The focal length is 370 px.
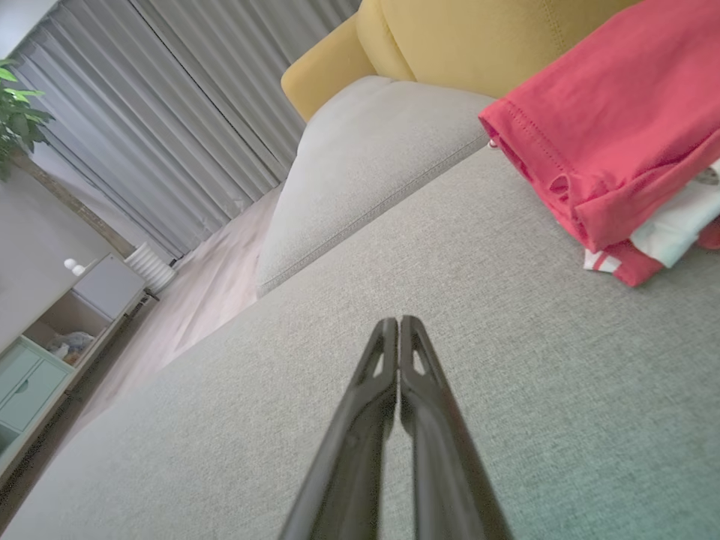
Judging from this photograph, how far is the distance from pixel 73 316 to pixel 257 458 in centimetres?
288.3

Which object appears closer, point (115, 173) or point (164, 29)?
point (164, 29)

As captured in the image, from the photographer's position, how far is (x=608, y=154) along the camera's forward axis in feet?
0.570

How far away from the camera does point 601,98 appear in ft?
0.596

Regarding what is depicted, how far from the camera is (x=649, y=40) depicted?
17.7 centimetres

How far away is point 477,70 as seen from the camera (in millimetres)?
719

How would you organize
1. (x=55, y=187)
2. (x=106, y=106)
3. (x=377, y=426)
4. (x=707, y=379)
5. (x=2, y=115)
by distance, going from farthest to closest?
(x=106, y=106)
(x=55, y=187)
(x=2, y=115)
(x=707, y=379)
(x=377, y=426)

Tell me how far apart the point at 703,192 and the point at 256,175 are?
3.811 metres

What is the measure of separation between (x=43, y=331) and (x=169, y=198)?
1686 mm

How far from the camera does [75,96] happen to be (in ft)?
10.809

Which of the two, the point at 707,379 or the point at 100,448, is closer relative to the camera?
the point at 707,379

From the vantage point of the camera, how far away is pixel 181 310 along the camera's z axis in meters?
2.330

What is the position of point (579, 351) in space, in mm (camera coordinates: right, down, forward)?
(95, 35, 150)

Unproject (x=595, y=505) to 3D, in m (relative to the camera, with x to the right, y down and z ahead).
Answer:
(0.079, 0.080, 0.110)

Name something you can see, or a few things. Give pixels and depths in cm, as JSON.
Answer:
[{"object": "cabinet", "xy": [26, 361], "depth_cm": 194.1}]

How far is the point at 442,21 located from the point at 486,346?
2.655ft

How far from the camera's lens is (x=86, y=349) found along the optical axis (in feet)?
7.648

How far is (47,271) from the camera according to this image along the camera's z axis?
2692 mm
